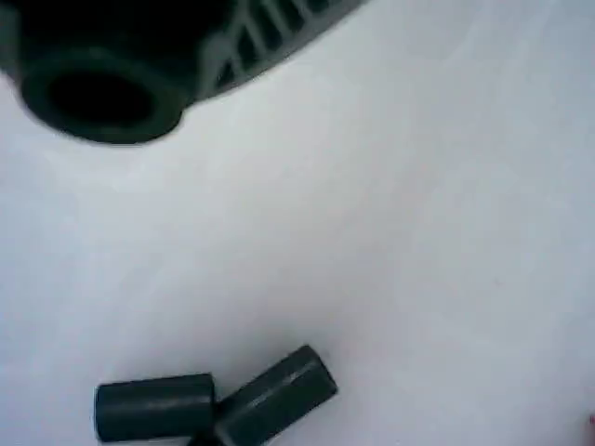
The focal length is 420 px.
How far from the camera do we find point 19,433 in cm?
24.4

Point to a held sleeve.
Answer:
[100,98]
